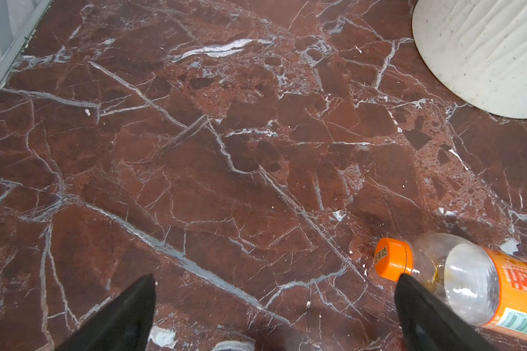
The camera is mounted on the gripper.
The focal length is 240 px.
Going from the top of the image toward the bottom, which do you get to later: the orange cap at pixel (394, 260) or the white barcode label at pixel (518, 321)?

the white barcode label

Scanning the image right to left, which of the orange cap at pixel (394, 260) or the white barcode label at pixel (518, 321) would the arm reach last?

the orange cap

Mirror the photo across its vertical centre line. From the orange cap at pixel (394, 260), which way is the white barcode label at pixel (518, 321) now, left or right?

left

Discarding the one that sits lower in the picture, which of the white barcode label at pixel (518, 321) or the orange cap at pixel (394, 260) is kept?

the orange cap

